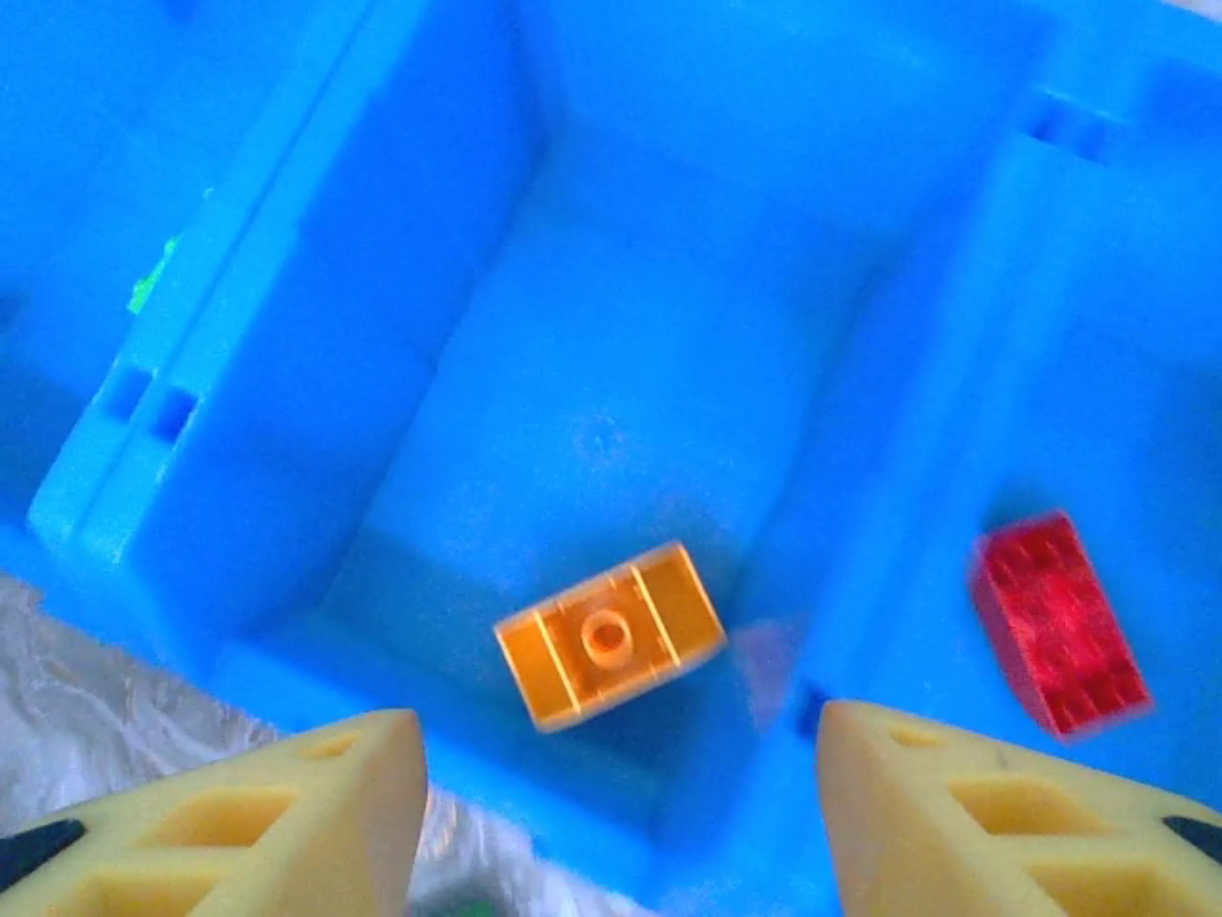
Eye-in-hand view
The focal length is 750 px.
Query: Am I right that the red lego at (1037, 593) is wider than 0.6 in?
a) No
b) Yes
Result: b)
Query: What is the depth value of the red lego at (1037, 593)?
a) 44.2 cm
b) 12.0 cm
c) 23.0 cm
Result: c)
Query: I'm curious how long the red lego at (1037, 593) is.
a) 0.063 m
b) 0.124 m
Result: a)
